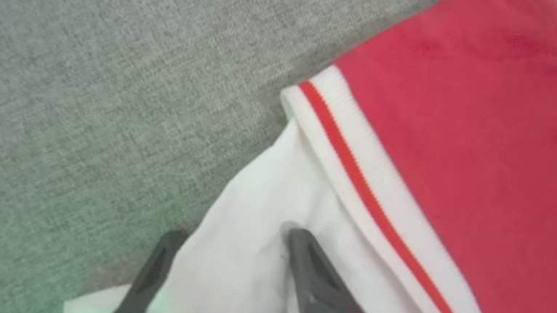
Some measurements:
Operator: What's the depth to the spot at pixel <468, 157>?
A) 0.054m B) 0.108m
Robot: B
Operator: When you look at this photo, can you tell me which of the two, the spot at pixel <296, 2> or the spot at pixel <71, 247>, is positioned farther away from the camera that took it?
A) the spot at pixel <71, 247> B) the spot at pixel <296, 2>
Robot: B
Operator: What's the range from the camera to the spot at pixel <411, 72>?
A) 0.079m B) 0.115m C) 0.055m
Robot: B
